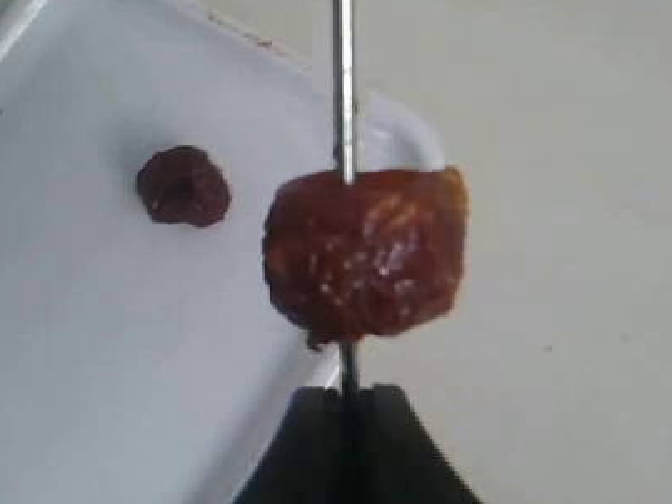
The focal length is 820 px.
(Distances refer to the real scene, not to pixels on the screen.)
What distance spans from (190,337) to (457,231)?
0.575 ft

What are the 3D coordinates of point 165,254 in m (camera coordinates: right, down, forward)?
(-0.057, 0.001, 0.276)

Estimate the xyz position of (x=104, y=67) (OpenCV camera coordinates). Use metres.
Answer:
(-0.086, -0.069, 0.305)

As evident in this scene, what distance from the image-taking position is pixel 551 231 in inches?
9.66

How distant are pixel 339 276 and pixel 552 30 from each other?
194mm

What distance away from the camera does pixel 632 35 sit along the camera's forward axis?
25.5 centimetres

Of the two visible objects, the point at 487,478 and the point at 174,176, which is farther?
the point at 174,176

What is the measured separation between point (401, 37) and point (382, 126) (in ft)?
0.12

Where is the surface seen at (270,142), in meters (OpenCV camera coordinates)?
(-0.022, -0.037, 0.277)

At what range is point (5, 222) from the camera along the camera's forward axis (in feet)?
0.98

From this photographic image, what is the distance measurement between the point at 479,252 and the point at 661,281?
51 mm

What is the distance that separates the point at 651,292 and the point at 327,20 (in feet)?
0.46

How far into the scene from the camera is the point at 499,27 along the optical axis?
0.27 metres

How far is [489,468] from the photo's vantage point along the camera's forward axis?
0.760 feet

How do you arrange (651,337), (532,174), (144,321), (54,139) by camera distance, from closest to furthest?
(651,337) → (532,174) → (144,321) → (54,139)

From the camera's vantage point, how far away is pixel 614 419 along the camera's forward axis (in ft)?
0.74

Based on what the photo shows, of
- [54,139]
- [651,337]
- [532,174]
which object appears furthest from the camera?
[54,139]

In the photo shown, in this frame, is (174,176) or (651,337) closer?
(651,337)

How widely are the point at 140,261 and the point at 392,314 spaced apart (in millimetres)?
193

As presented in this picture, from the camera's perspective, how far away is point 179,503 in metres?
0.25

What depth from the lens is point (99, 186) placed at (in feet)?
0.95

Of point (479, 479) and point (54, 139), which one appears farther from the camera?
point (54, 139)

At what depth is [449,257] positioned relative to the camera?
103 mm
